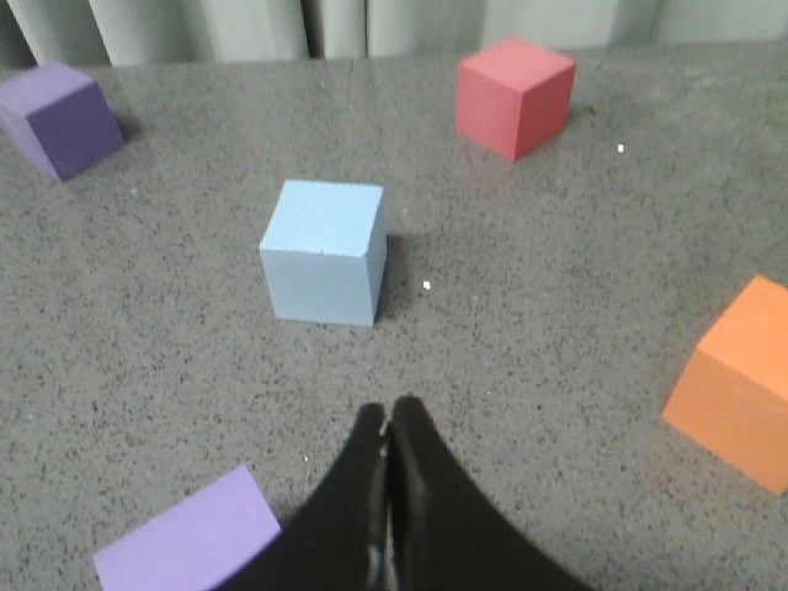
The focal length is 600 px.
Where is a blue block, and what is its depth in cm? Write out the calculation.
Pixel: (324, 240)
Edges: (318, 320), (328, 183)
Span in pixels = √((328 − 318)² + (320 − 183)²) = 137 px
True span ≈ 8.1 cm
Distance from the camera = focal length × true span / span in pixels = 600 × 8.1 / 137 = 35.5 cm
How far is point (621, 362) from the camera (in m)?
0.34
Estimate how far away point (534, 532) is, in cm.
27.6
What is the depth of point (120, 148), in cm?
49.5
